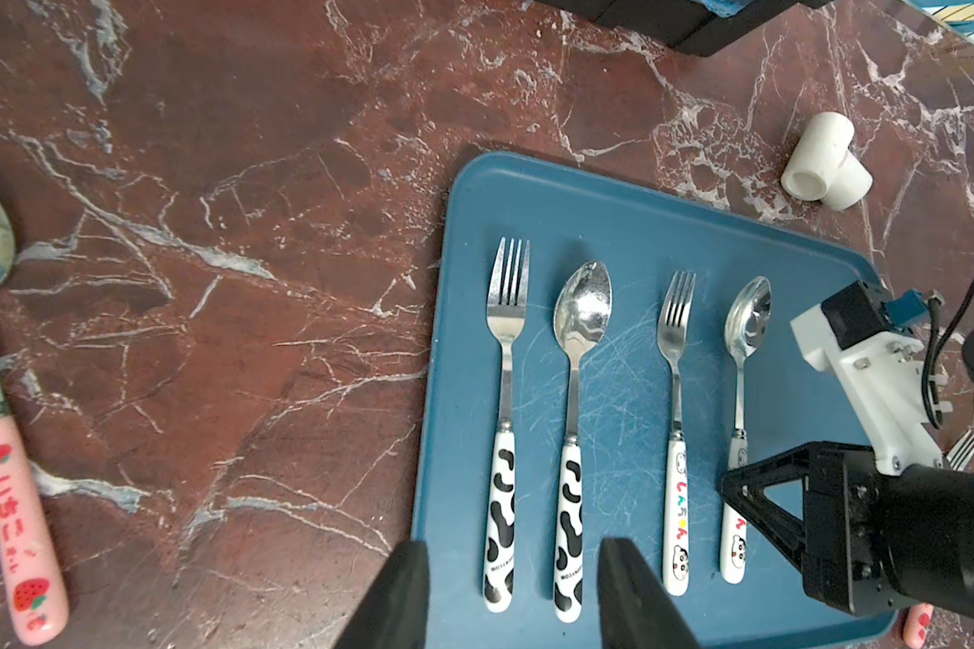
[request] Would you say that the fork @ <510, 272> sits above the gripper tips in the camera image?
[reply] Yes
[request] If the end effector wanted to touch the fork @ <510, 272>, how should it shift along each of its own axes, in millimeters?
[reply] 1 mm left / 47 mm down / 200 mm forward
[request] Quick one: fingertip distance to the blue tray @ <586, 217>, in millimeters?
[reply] 253 mm
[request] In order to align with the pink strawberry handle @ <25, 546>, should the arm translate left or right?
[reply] Left
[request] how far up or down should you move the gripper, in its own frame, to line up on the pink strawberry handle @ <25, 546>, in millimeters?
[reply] 87 mm down
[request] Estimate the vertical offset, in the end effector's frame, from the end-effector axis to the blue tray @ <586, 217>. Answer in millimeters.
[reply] 34 mm down
